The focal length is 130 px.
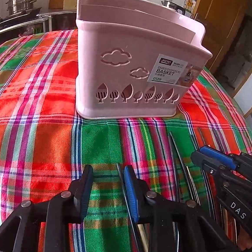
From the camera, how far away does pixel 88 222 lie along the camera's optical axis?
92mm

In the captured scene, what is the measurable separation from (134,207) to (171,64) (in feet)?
0.42

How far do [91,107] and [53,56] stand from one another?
179 mm

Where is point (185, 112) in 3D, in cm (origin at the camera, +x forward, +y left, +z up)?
(20.4, -9.7, 2.2)

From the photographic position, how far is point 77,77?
0.19 m

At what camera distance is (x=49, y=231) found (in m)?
0.04

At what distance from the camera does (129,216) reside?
0.10m

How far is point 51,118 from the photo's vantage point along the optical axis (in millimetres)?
138

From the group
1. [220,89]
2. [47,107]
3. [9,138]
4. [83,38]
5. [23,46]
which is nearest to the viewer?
[83,38]

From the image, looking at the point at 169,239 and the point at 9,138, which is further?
the point at 9,138

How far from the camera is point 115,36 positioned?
86mm

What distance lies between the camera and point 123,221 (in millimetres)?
101

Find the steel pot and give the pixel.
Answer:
(23, 3)

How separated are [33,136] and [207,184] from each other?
8.68 inches

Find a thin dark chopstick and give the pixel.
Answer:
[122, 182]

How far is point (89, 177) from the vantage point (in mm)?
97

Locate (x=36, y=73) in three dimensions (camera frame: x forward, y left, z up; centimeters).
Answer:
(17.8, 14.8, 9.3)

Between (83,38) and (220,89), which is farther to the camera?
(220,89)

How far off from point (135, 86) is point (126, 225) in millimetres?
137
